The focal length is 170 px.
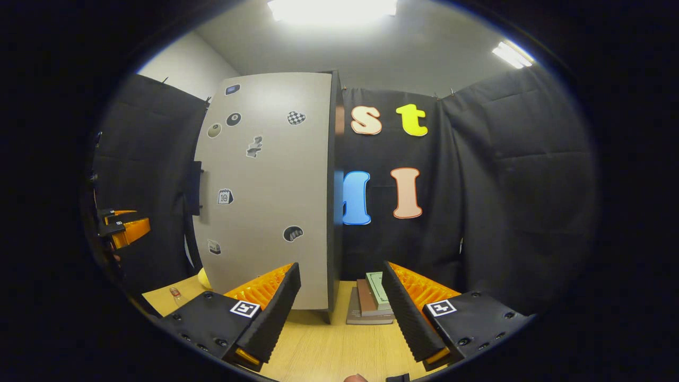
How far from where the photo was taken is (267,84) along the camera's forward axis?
38.1 centimetres

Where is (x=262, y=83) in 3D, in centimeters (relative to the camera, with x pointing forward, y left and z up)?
(37.9, 24.2, 39.5)

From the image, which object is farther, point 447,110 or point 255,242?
point 447,110

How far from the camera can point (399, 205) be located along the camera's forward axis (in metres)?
0.89

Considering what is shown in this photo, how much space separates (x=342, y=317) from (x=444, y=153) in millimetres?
1063

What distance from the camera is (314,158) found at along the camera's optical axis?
39.8cm

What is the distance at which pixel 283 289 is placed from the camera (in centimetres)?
9.6

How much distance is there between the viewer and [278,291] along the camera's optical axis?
9.2cm

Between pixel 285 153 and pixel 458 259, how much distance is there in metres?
1.03

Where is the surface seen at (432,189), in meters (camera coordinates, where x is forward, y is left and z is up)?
(0.874, -0.528, 0.035)

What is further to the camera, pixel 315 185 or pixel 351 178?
pixel 351 178

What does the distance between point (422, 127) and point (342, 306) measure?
117.8 centimetres

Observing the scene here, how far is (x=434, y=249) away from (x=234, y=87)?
49.55 inches

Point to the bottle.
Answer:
[175, 293]

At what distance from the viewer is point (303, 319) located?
445mm

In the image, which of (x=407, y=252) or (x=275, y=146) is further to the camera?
(x=407, y=252)

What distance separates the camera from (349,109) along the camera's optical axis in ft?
3.04

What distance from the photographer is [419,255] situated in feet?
2.83
